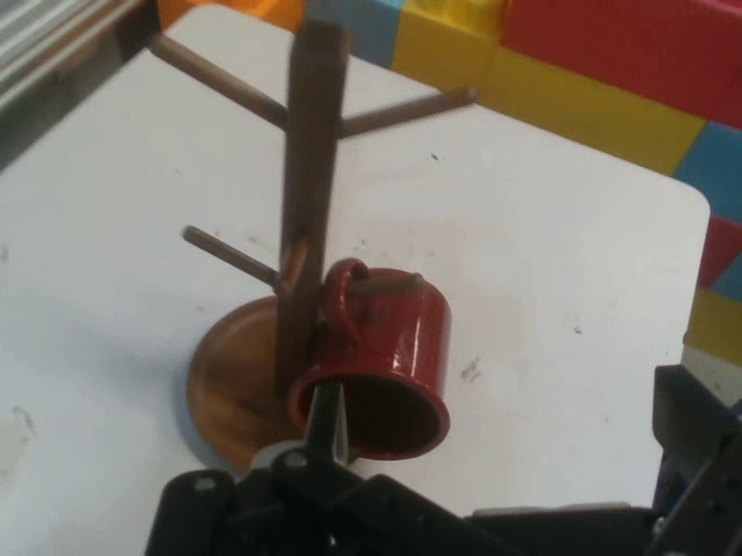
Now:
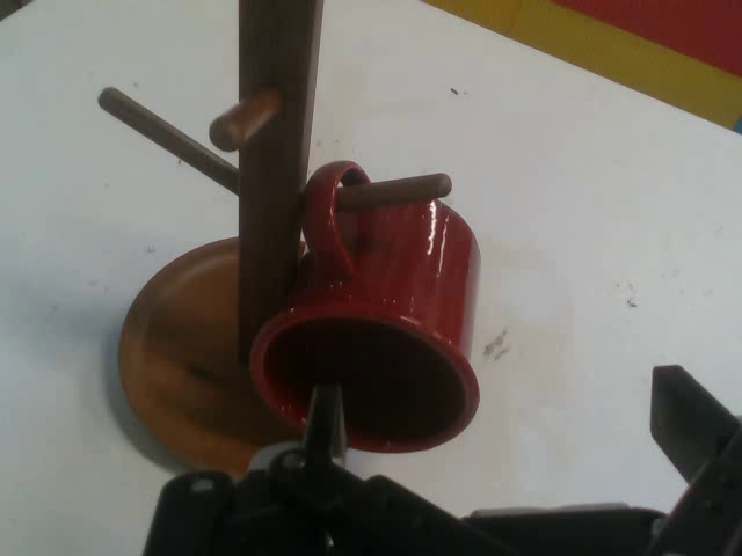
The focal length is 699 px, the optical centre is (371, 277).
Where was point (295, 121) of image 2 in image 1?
[316, 251]
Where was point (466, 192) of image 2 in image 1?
[446, 245]
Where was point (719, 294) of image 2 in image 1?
[648, 321]
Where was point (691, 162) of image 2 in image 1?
[630, 208]
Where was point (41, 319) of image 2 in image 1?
[123, 368]
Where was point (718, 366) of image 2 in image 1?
[645, 380]
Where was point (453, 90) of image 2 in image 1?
[434, 156]
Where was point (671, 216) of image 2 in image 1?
[612, 256]
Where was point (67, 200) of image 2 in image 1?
[133, 271]
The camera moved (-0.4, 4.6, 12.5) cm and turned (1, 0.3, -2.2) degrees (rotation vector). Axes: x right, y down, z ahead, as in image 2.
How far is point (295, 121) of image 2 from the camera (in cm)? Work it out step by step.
Match in image 1: (316, 251)
Lens distortion: small
With the camera's turn undone = (316, 251) rotated by (-1, -0.3, 2.2) degrees = (313, 261)
Shift in y = 261 − 121 = 140 px
Pixels from centre = 261 − 277 = -16 px
Depth = (focal length × move down − pixels from centre × move ahead) ÷ shift = (699 × 4.6 − (-16) × 12.5) ÷ 140 = (3215.4 − (-200)) ÷ 140 = 3415.4 ÷ 140 = 24.4 cm
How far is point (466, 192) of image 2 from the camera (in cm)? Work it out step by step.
Match in image 1: (446, 245)
Lens distortion: small
With the camera's turn undone = (446, 245) rotated by (-1, -0.3, 2.2) degrees = (443, 260)
Shift in y = 260 − 192 = 68 px
Pixels from centre = 260 − 277 = -17 px
Depth = (focal length × move down − pixels from centre × move ahead) ÷ shift = (699 × 4.6 − (-17) × 12.5) ÷ 68 = (3215.4 − (-212.5)) ÷ 68 = 3427.9 ÷ 68 = 50.4 cm
